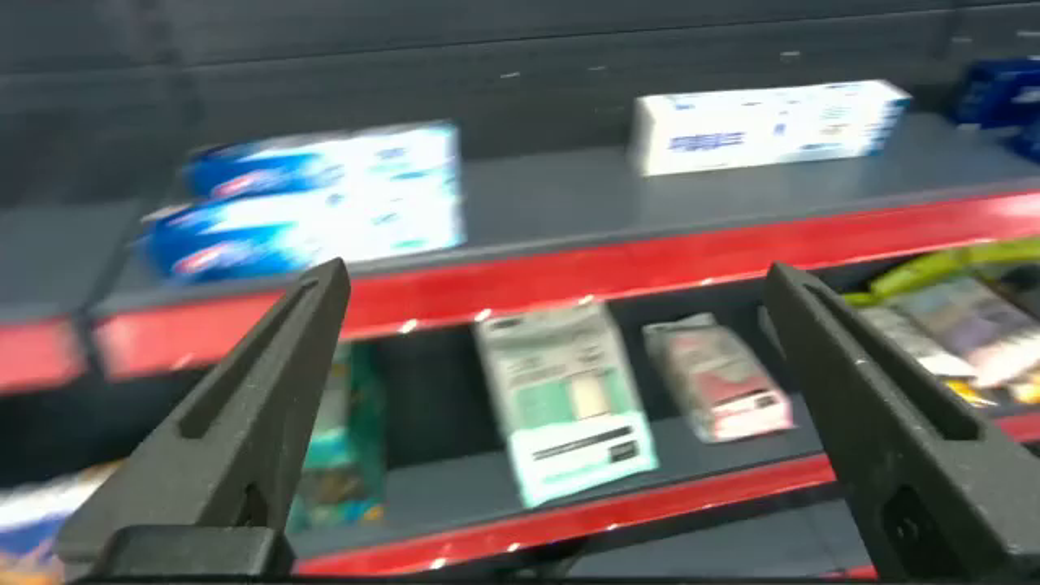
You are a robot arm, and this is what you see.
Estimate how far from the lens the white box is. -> Somewhere near 16.7 inches.
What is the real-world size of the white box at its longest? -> 8.5 inches.
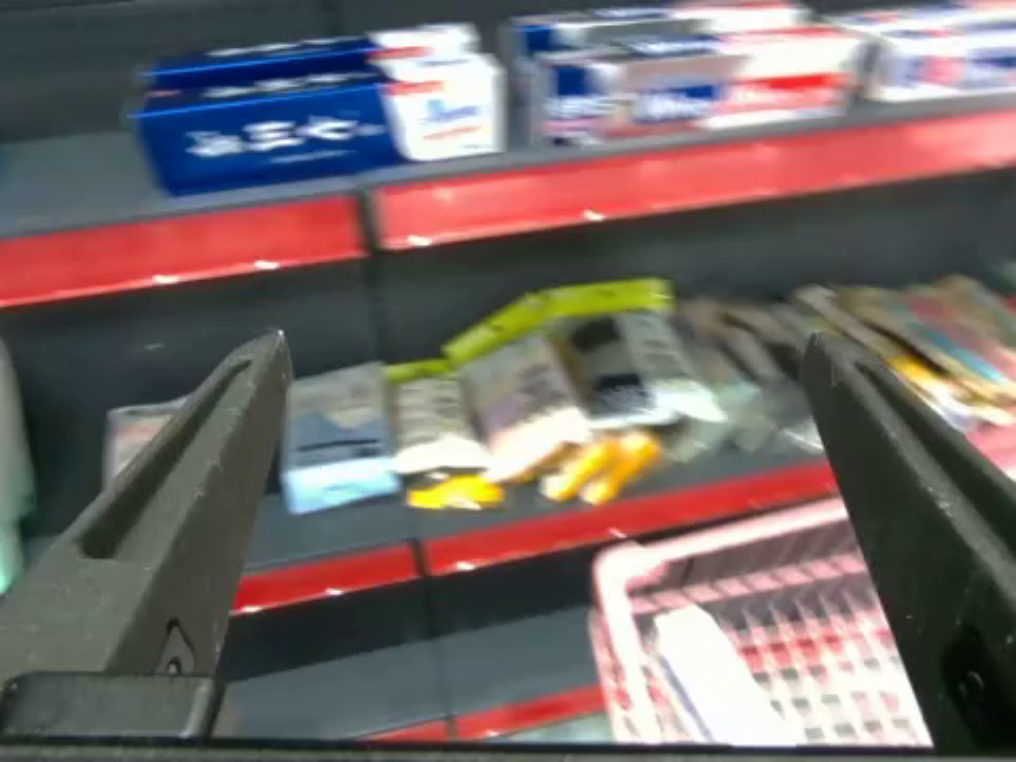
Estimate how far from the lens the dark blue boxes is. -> Somewhere near 17.4 inches.
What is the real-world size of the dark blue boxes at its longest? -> 8.9 inches.
